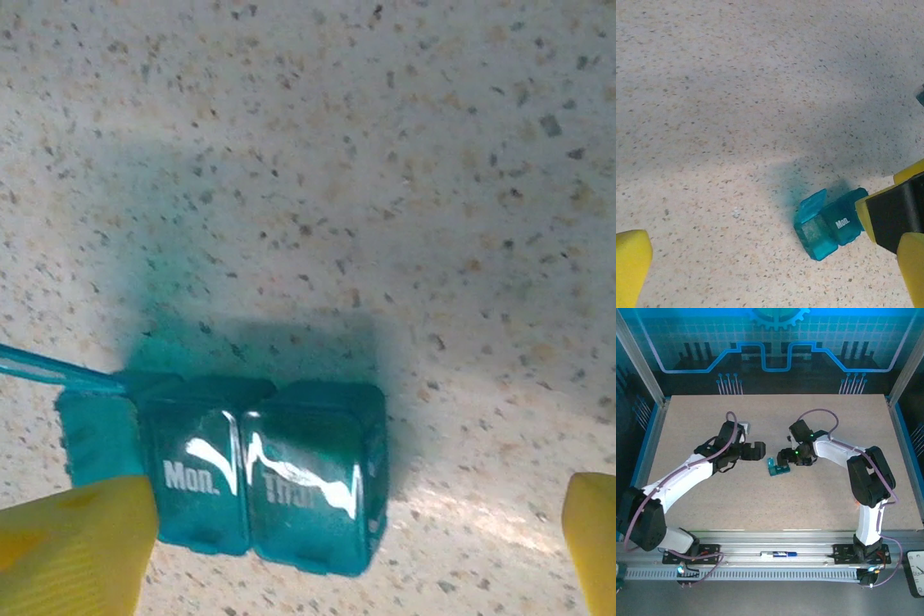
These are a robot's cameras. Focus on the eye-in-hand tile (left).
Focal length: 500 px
> Measure the sideways offset of the pill box seen at (262, 477) from the jaws.
A) left 21 millimeters B) right 21 millimeters
A
> How far in front of the end effector tip, along its axis, is the pill box seen at (262, 477)?
A) 90 millimeters B) 51 millimeters C) 17 millimeters D) 29 millimeters
C
